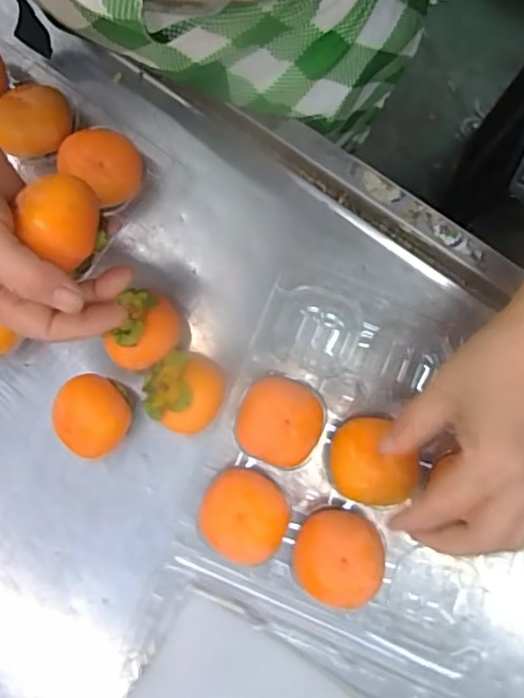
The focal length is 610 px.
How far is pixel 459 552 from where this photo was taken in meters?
0.333

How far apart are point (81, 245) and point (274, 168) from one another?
19.1 centimetres

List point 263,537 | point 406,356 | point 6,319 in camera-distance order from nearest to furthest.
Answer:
1. point 6,319
2. point 263,537
3. point 406,356

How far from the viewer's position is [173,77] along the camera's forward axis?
0.443m

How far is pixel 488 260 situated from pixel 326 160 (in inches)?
5.10

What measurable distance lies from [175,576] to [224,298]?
0.188m

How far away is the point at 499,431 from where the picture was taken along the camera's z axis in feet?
0.994

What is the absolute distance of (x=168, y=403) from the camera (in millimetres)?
386

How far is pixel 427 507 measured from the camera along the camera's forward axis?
32.8 centimetres

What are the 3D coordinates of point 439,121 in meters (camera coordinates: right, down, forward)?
(0.374, -0.483, 1.237)

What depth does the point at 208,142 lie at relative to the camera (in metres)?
0.441

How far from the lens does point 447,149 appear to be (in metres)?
1.224

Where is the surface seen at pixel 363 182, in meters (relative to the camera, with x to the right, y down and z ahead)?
(0.070, -0.117, 0.412)

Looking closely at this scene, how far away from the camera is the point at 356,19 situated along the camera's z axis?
341 millimetres

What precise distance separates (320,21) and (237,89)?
0.248 feet

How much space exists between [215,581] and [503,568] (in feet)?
0.621

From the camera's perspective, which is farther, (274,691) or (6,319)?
(274,691)

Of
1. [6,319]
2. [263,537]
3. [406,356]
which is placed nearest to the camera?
[6,319]

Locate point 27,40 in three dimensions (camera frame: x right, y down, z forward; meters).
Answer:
(-0.172, -0.228, 0.425)

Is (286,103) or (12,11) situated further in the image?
(12,11)

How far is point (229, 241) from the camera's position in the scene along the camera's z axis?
0.439m

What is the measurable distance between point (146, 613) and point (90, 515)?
0.073 m
